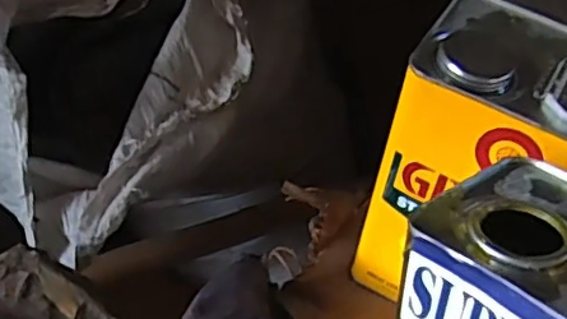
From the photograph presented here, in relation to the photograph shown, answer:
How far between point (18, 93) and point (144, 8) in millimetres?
201

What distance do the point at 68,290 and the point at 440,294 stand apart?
39.2 centimetres

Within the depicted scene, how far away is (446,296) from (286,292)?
25.9 centimetres

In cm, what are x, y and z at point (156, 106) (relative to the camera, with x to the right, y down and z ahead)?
(-13.9, -5.6, 79.7)

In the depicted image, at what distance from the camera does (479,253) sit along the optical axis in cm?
33.2

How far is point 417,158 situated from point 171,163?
0.37 m

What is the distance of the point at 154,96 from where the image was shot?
0.80 m

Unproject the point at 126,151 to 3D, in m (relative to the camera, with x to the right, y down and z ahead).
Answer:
(-0.166, -0.007, 0.766)

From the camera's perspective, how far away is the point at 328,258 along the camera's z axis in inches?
24.17

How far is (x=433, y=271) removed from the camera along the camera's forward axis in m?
0.33

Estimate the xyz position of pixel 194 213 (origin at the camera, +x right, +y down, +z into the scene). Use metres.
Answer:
(-0.126, 0.078, 1.011)

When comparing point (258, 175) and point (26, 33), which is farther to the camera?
point (258, 175)

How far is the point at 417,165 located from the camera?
0.48 metres

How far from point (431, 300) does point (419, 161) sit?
0.15 metres

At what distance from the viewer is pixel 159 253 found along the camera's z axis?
1.10 metres

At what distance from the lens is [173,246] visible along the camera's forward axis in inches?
43.08

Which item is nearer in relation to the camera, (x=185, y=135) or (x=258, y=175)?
(x=185, y=135)

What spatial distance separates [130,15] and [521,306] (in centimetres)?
63.2

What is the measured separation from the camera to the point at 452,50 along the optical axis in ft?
1.44

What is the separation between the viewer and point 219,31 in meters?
0.86
